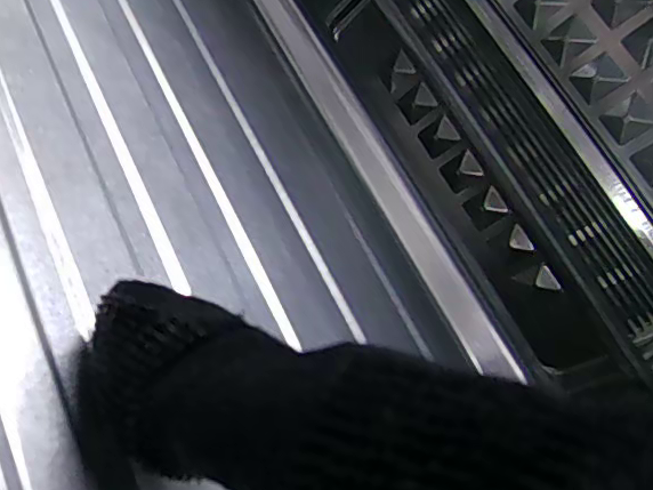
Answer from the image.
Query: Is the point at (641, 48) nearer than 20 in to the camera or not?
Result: Yep
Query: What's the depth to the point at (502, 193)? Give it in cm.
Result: 30.3 cm
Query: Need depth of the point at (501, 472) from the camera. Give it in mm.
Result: 62 mm
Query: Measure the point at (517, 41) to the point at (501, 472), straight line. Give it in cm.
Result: 27.9 cm
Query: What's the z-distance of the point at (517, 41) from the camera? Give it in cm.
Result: 31.2 cm
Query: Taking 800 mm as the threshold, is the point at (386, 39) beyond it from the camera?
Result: Nope
